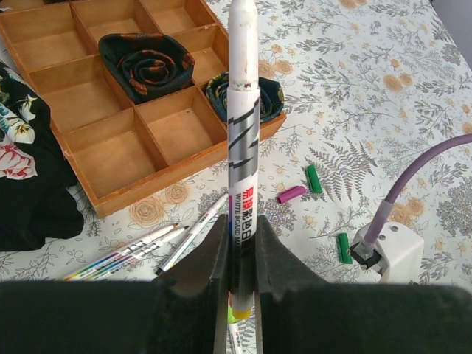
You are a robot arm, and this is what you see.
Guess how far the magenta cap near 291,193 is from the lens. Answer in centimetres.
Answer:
43 centimetres
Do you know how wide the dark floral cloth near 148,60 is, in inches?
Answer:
4 inches
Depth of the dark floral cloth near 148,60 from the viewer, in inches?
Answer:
15 inches
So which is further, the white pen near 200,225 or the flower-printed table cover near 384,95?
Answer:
the flower-printed table cover
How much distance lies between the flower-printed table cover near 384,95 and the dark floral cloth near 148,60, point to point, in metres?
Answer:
0.41 metres
